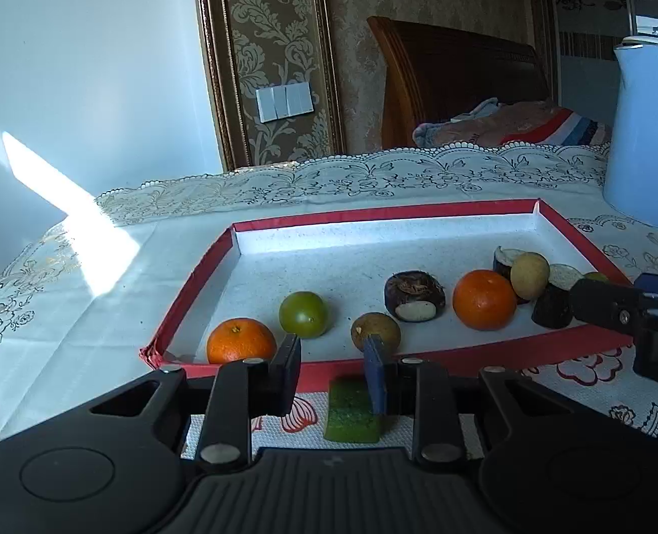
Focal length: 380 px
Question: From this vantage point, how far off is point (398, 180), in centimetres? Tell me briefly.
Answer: From where the picture was taken, point (398, 180) is about 53.2 centimetres away.

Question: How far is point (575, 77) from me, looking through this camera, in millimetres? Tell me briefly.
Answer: Looking through the camera, point (575, 77) is about 2652 millimetres away.

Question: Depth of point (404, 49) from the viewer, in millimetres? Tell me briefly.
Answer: From the viewpoint of this photo, point (404, 49) is 1126 millimetres away.

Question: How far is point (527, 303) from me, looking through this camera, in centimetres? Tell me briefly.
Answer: The z-distance from the camera to point (527, 303) is 25.1 centimetres.

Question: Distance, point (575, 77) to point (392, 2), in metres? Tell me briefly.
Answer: As the crow flies, point (575, 77) to point (392, 2) is 2.685 metres.

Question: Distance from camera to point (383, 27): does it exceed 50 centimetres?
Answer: Yes

